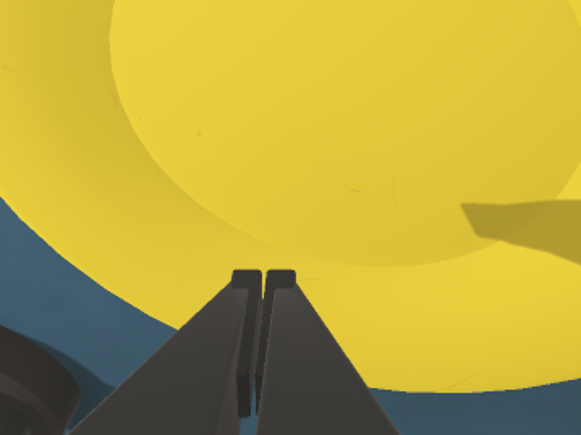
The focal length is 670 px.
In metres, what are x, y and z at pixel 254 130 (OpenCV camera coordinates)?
(-0.009, -0.022, 0.162)

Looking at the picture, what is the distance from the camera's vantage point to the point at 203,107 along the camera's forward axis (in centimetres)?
16.1

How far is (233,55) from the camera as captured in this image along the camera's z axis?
0.15m

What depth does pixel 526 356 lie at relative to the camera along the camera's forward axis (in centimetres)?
18.4

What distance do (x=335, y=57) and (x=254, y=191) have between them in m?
0.05

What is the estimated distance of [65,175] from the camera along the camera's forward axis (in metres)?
0.18

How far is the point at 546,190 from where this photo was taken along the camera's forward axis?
15.4 centimetres

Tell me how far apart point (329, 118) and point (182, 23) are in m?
0.04

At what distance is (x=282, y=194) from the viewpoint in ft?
0.58

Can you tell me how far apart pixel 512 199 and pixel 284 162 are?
5.6cm

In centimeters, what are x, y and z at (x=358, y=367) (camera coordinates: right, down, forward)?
(2.1, 4.5, 20.8)

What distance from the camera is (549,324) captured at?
0.573ft

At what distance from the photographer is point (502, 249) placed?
6.72 inches

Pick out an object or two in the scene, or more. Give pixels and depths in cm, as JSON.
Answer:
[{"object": "plate", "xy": [384, 41], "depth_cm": 13.5}]
